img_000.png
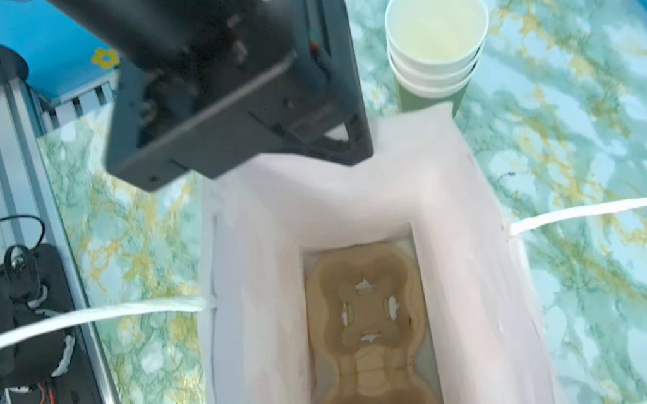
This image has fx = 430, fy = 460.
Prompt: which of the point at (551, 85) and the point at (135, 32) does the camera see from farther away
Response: The point at (551, 85)

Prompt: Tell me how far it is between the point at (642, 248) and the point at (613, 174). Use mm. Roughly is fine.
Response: Approx. 81 mm

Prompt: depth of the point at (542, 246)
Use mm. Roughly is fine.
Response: Approx. 412 mm

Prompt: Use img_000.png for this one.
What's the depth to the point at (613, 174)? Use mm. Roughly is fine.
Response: Approx. 419 mm

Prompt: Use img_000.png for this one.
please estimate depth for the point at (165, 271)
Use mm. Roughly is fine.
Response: Approx. 475 mm

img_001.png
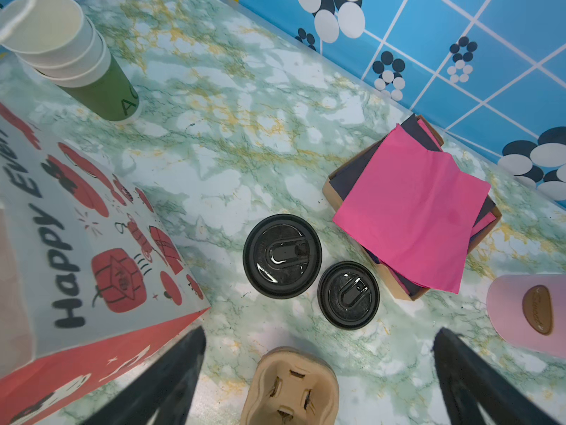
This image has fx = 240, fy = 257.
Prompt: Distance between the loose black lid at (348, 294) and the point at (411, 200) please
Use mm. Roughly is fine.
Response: Approx. 163 mm

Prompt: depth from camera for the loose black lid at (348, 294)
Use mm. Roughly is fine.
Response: Approx. 321 mm

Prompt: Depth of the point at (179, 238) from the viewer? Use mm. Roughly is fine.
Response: Approx. 394 mm

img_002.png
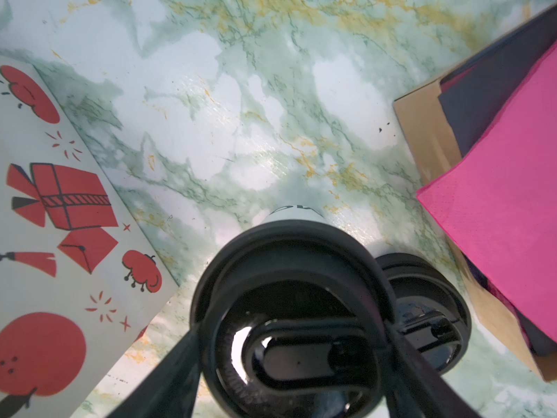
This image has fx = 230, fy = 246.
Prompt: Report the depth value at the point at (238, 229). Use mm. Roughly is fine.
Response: Approx. 209 mm

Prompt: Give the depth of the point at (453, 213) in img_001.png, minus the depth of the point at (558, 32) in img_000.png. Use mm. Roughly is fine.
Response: -144 mm

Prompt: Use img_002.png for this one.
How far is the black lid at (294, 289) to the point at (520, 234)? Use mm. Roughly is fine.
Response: Approx. 149 mm

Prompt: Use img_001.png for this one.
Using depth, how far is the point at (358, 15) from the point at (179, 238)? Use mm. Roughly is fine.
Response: Approx. 463 mm

